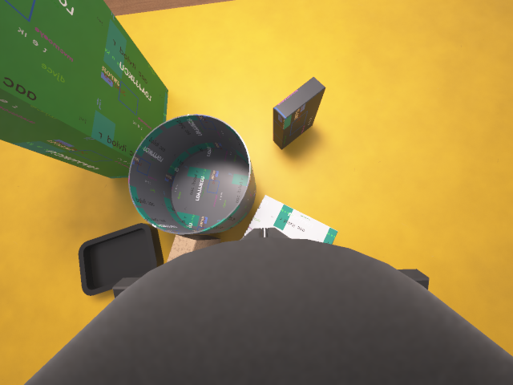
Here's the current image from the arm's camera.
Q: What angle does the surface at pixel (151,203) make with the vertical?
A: 1°.
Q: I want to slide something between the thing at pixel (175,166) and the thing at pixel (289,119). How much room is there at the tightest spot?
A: 0.052 meters.
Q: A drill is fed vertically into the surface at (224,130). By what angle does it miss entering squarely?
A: 89°.
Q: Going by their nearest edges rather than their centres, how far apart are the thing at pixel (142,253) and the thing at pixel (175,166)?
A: 0.036 meters.
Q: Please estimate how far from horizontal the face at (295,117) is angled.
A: 90°.
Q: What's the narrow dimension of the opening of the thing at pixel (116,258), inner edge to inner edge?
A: 0.059 meters.
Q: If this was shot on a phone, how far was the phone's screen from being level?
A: 13°.
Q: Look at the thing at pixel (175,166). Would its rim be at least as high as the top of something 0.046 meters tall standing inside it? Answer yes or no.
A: Yes.
